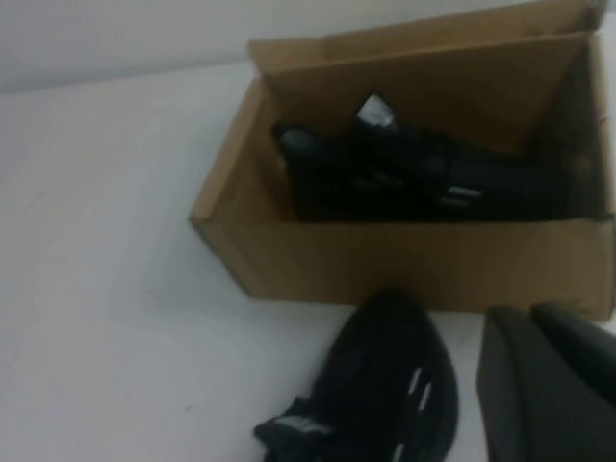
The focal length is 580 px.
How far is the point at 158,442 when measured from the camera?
49.9 centimetres

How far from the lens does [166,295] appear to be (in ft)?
2.01

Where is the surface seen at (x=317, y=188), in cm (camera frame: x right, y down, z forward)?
(1.7, -5.0, 57.9)

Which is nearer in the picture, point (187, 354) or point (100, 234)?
point (187, 354)

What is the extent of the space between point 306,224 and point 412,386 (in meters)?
0.14

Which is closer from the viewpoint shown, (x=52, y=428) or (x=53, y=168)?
(x=52, y=428)

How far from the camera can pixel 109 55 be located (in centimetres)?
96.4

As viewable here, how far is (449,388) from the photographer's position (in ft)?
1.40

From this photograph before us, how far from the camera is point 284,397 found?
486mm

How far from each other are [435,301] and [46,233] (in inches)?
20.71

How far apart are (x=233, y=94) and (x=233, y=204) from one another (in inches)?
13.91

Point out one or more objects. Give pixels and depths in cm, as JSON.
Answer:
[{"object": "box", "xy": [404, 261], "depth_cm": 45.1}]

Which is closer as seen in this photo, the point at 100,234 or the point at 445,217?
the point at 445,217

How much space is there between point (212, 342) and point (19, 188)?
0.48 meters

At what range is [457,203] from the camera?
50.9 centimetres

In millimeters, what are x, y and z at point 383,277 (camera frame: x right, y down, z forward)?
(70, 33, 480)

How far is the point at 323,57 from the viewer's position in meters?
0.72

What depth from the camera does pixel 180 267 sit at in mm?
635
